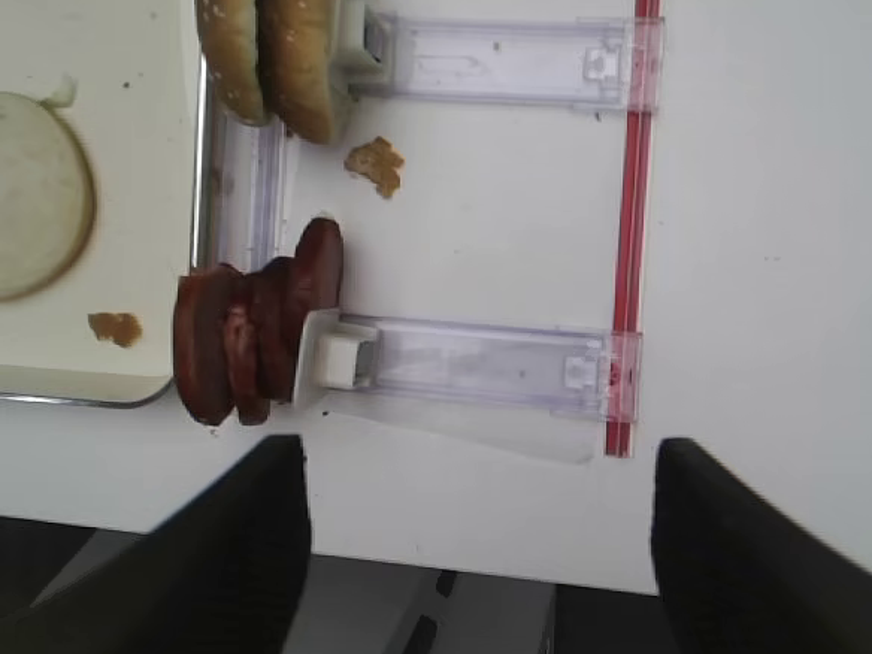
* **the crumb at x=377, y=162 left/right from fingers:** 0.04 metres left
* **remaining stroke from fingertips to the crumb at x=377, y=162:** 0.22 metres
